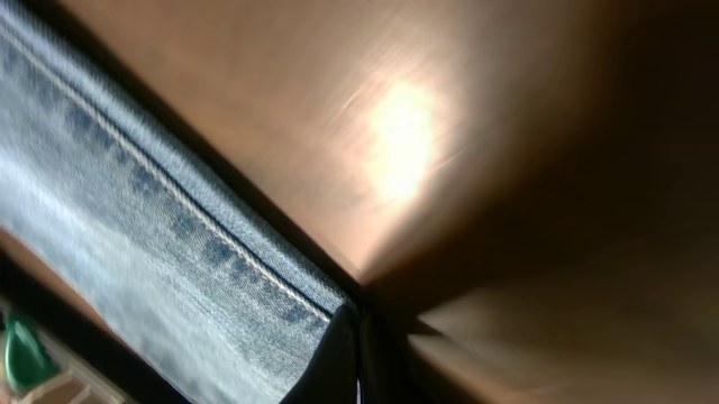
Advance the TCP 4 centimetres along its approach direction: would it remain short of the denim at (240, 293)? No
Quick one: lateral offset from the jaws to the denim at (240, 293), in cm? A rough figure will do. 3 centimetres left, roughly.
